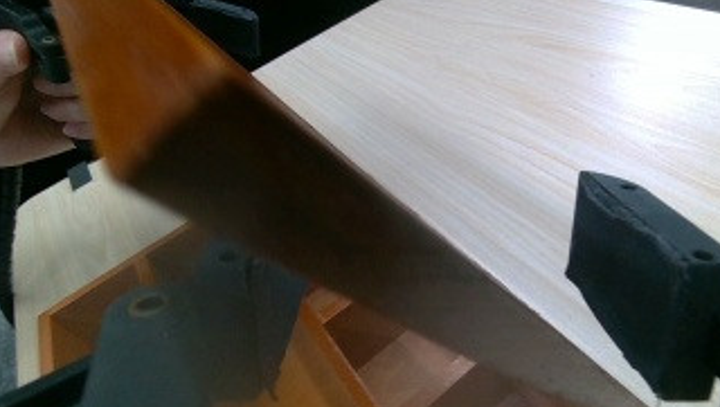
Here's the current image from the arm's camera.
Depth to the spot at pixel (122, 367), please. (Unit: mm) 57
Of the spot at pixel (498, 264) and the spot at pixel (365, 23), which sits deeper in the scene? spot at pixel (365, 23)
Distance of the spot at pixel (122, 367) relative to the spot at pixel (3, 369) (mm)? 1595
how far is the spot at pixel (365, 23) from the spot at pixel (383, 124) in real life
(Unit: mm) 221
